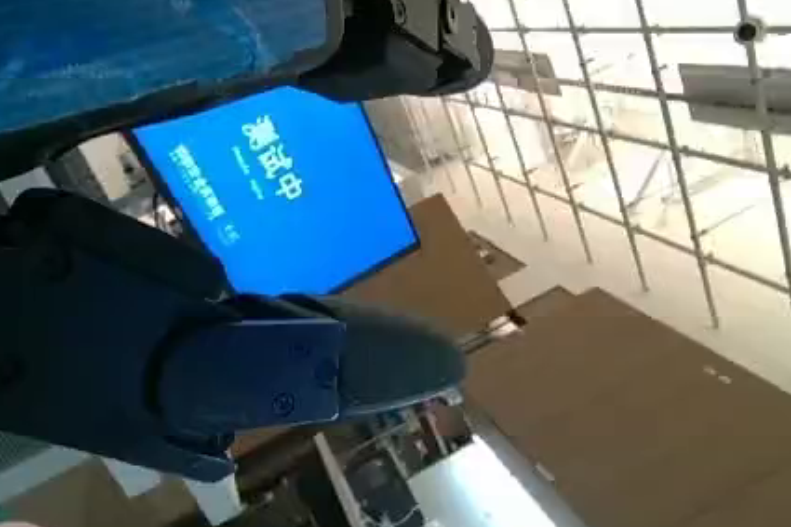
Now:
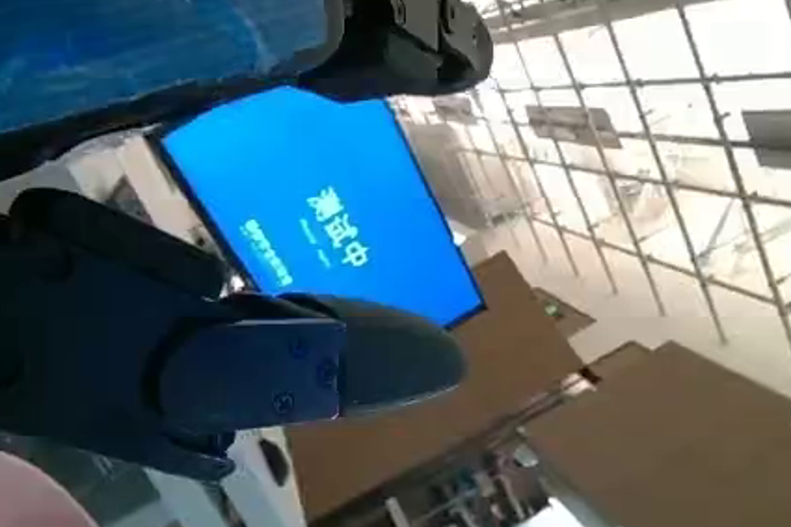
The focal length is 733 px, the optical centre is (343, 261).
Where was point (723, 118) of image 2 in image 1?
[660, 70]
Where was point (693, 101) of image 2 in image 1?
[633, 51]
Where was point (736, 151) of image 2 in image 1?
[670, 104]
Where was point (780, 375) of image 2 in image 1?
[694, 322]
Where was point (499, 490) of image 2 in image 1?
[424, 426]
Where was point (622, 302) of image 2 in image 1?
[552, 248]
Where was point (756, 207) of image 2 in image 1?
[685, 160]
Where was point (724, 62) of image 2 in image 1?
[666, 13]
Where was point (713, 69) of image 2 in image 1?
[655, 20]
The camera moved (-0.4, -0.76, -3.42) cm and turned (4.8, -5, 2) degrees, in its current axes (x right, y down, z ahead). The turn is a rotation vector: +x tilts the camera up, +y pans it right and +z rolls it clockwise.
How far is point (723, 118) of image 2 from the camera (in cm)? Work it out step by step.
In image 1: (660, 70)
Lens distortion: small
Corrected for the turn = (660, 70) rotated by (-4.8, 5, -2) degrees = (726, 116)
Disparity in x = 726 - 723 = 3 px, too small to triangulate
Depth by eye: about 332.6 cm
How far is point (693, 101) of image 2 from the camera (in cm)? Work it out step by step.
In image 1: (633, 51)
Lens distortion: small
Corrected for the turn = (633, 51) rotated by (-4.8, 5, -2) degrees = (696, 98)
Disparity in x = 696 - 693 = 3 px, too small to triangulate
Depth by eye: about 346.7 cm
